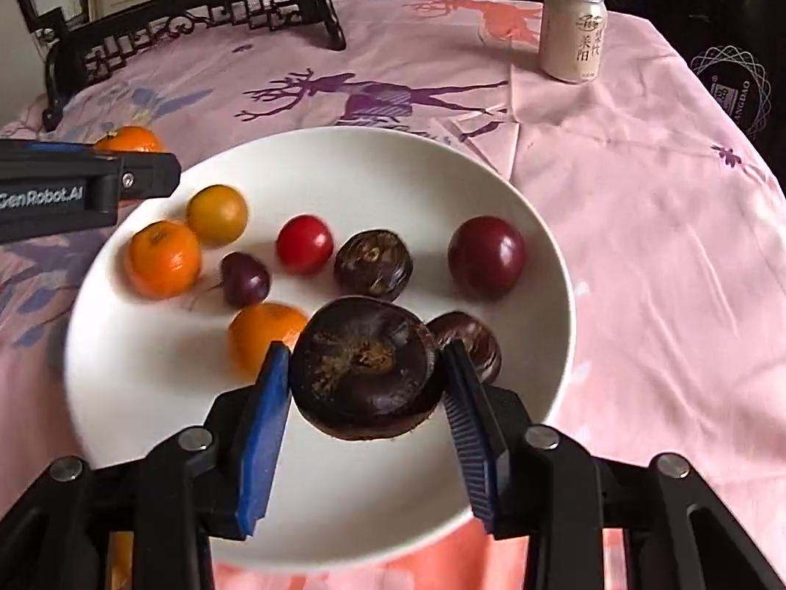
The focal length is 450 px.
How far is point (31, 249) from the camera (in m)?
0.292
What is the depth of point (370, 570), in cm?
14.6
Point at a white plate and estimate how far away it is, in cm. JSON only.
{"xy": [146, 368], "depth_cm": 21.0}
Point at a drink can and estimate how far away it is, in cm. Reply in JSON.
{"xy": [573, 9], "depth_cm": 34.0}
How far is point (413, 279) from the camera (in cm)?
23.7
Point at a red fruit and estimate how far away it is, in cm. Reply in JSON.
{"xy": [304, 245], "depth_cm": 23.1}
